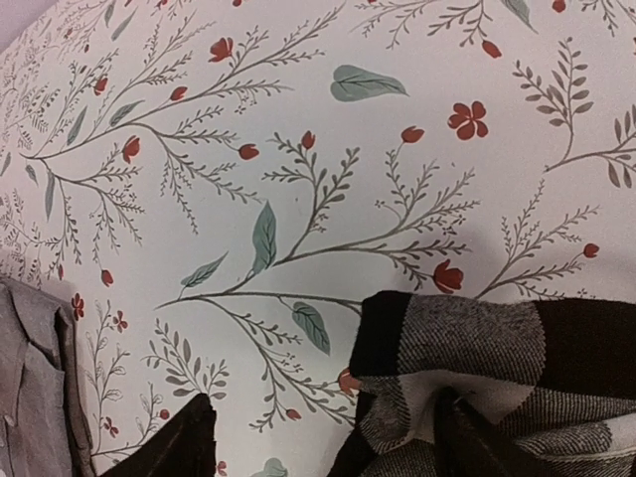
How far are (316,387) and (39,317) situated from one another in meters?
0.184

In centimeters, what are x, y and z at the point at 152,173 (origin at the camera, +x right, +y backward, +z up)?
(-8.7, -16.0, 3.3)

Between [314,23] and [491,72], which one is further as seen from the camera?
[314,23]

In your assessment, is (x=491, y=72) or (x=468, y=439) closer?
(x=468, y=439)

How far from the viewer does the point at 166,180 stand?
0.513 ft

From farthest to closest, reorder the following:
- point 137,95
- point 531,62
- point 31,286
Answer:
point 31,286 > point 137,95 > point 531,62

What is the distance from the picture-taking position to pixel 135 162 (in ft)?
0.542

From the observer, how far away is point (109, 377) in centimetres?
16.2

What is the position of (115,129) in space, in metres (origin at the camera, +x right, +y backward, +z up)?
(-0.124, -0.174, 0.065)

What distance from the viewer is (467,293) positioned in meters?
0.112

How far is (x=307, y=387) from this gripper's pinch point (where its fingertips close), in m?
0.035

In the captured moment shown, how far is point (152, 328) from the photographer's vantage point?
0.153 m

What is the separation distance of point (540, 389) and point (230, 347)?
119 mm

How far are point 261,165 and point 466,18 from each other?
11.3 cm

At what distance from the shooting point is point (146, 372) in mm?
153

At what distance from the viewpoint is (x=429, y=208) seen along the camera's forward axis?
11.9cm

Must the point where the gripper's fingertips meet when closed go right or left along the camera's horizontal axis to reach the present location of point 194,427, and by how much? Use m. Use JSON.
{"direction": "left", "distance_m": 0.037}

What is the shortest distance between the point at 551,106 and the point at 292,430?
170 millimetres

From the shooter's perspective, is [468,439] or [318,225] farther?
[318,225]

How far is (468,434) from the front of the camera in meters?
0.070

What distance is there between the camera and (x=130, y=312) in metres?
0.158

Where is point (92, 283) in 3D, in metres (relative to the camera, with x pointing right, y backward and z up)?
(-0.135, -0.170, -0.028)

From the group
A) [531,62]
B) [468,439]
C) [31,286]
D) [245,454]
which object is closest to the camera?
[468,439]

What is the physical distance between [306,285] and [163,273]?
0.243 ft

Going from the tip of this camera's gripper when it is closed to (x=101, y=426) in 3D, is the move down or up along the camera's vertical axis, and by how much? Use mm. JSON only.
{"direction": "down", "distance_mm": 71}

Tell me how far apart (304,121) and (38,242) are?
0.222 metres

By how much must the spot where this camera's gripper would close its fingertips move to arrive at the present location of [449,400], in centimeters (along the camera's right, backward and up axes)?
(3.3, 1.6, 0.9)
